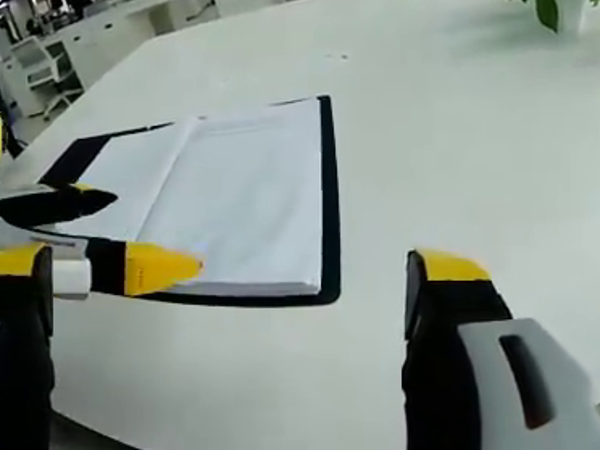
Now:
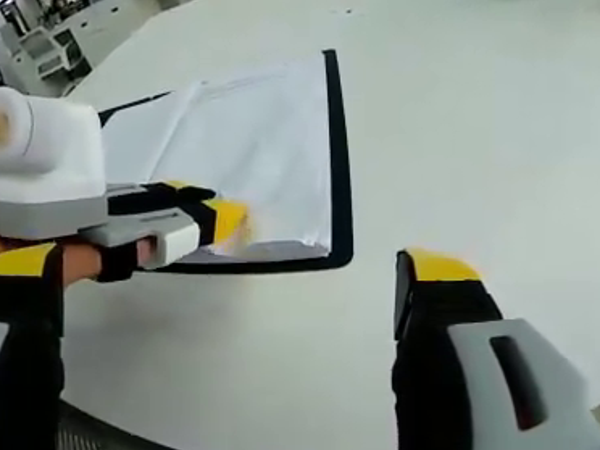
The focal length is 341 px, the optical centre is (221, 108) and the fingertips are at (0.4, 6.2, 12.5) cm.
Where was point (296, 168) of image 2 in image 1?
[291, 210]
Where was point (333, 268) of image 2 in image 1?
[322, 304]
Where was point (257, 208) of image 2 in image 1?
[252, 247]
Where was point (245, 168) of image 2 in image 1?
[242, 207]
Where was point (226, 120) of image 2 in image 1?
[225, 158]
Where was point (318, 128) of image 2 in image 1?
[311, 173]
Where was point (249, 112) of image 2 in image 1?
[246, 152]
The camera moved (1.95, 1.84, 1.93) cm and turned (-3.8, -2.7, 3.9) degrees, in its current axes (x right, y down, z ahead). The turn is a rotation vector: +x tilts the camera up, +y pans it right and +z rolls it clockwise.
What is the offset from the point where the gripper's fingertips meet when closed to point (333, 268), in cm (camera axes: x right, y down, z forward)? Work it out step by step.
In image 1: (322, 304)
Lens distortion: too large to triangulate
Estimated depth ~ 19.7 cm
Right of the camera ~ 7.3 cm
Down from the camera ~ 10.4 cm
Offset = (right, down, depth) - fingertips = (7.3, 10.4, 19.7) - (0.4, 6.2, 12.5) = (6.9, 4.2, 7.2) cm
Between the fingers? no
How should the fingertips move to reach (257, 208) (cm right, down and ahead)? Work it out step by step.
In image 1: (252, 247)
Lens distortion: too large to triangulate
Estimated depth ~ 25.4 cm
Right of the camera ~ 2.7 cm
Down from the camera ~ 7.7 cm
Offset = (right, down, depth) - fingertips = (2.7, 7.7, 25.4) - (0.4, 6.2, 12.5) = (2.3, 1.5, 12.9) cm
Between the fingers? no
